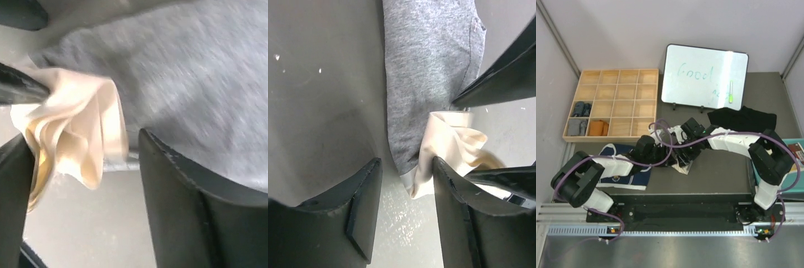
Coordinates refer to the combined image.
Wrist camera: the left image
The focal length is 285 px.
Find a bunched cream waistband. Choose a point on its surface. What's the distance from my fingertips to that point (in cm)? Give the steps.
Where the fingertips would meet: pixel (87, 135), depth ≈ 14.9 cm
Bunched cream waistband: pixel (79, 130), depth ≈ 13.5 cm
Forward = object depth − fingertip depth = 13.5 − 14.9 = -1.4 cm
Right of the fingertips ≈ -0.3 cm
Down from the fingertips ≈ -0.4 cm
Straight-line distance = √(forward² + right² + down²) = √((-1.4)² + (-0.3)² + (-0.4)²) = 1.5 cm
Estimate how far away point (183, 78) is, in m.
0.131
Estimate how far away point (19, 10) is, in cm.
13.2
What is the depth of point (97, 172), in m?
0.146
